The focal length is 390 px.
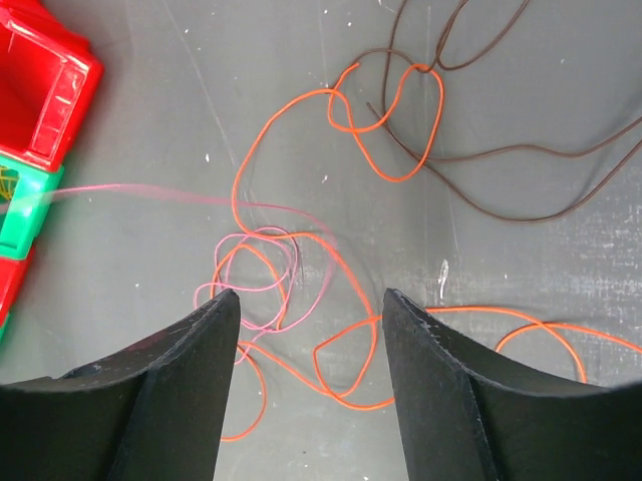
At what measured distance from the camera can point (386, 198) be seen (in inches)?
10.77

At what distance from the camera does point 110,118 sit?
0.383 m

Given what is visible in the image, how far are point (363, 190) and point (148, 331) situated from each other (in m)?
0.273

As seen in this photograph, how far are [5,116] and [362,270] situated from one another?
1.296 feet

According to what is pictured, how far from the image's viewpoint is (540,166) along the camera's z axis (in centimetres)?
23.0

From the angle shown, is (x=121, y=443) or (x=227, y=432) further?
(x=227, y=432)

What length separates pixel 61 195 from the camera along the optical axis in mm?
436

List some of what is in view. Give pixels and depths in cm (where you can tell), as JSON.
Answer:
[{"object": "dark brown cable", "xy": [523, 146]}, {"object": "green bin", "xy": [25, 219], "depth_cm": 40.7}, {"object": "orange cable", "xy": [438, 106]}]

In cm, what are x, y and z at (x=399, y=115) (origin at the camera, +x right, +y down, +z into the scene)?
(5.3, -8.5, 26.1)

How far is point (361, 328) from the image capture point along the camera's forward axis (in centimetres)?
29.6

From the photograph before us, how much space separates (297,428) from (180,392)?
11.18 inches

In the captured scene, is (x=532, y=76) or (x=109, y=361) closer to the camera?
(x=109, y=361)

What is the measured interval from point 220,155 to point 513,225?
23.1 centimetres

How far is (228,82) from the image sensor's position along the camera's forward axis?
0.317m

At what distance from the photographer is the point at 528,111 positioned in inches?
9.00

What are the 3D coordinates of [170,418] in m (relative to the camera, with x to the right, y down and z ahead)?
(-0.030, 0.035, 0.077)

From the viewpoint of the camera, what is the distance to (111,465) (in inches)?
2.38

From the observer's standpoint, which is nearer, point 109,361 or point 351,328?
point 109,361
